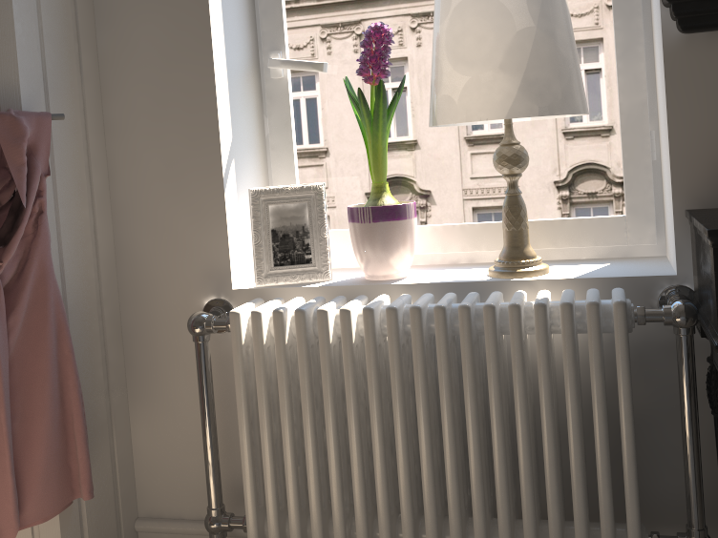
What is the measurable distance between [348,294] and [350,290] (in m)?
0.01

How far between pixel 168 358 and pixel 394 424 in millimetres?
603

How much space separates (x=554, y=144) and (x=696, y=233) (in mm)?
487

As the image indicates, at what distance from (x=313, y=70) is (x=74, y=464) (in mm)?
1015

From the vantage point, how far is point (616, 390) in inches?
67.8

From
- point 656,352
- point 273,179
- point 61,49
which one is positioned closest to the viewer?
point 656,352

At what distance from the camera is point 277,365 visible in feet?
5.71

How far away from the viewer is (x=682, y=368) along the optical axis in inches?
62.0

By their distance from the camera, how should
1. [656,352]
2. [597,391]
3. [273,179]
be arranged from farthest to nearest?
[273,179] → [656,352] → [597,391]

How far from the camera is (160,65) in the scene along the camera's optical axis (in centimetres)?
189

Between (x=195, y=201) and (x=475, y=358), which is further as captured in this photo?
(x=195, y=201)

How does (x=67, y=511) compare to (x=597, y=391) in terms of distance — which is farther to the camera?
(x=67, y=511)

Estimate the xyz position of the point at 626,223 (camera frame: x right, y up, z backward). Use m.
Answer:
(0.61, 0.10, -1.89)

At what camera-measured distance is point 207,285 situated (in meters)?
1.94

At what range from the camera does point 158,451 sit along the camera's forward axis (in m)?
2.04

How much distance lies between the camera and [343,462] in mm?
1775

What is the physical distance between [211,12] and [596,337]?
1.07m

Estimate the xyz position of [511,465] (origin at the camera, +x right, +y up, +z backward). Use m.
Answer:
(0.30, -0.39, -1.72)

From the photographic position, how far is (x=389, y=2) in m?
1.97

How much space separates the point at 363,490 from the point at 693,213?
0.84 m

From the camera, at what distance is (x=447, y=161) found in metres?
2.00

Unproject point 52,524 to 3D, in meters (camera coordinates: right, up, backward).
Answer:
(-0.62, -0.51, -1.78)
